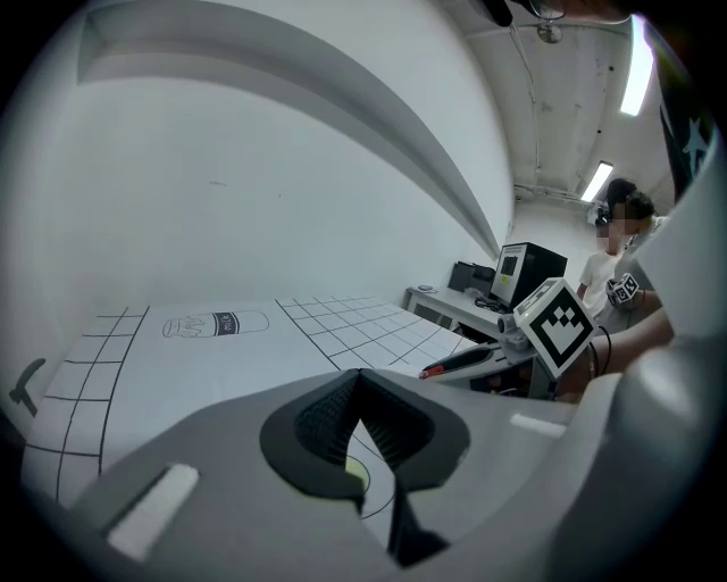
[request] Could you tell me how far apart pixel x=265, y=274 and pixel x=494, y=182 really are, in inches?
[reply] 79.6 inches
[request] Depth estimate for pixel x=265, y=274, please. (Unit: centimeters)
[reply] 47.4 centimeters
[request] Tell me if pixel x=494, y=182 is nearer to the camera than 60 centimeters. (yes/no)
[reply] no
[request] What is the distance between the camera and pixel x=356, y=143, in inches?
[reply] 19.8 inches
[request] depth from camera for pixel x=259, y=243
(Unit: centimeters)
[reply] 43.7 centimeters
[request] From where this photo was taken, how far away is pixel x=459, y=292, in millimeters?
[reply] 1280 millimeters
